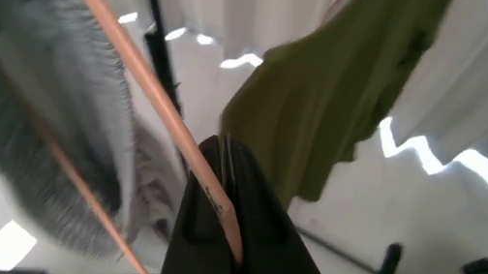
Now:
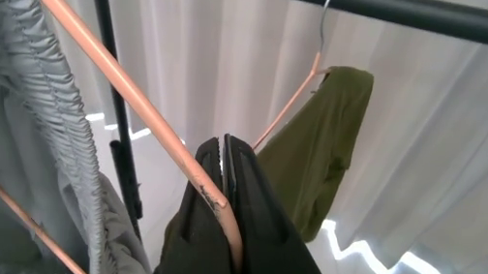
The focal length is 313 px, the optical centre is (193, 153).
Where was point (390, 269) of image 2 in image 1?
[445, 165]
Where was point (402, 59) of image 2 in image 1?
out of view
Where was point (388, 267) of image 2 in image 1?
[444, 163]
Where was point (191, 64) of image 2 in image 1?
out of view
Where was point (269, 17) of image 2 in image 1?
out of view
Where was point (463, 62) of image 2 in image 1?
out of view
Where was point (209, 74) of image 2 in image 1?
out of view
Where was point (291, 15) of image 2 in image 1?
out of view
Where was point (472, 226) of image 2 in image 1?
out of view
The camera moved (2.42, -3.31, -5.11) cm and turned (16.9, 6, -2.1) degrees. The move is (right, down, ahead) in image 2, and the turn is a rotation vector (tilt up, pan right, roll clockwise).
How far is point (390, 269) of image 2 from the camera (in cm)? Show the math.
Same point in image 1: (445, 165)
Lens distortion: too large to triangulate
Depth by eye ≈ 124.6 cm
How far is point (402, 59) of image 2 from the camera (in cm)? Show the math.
Same point in image 1: out of view, so can't triangulate
Depth by eye ≈ 83.7 cm
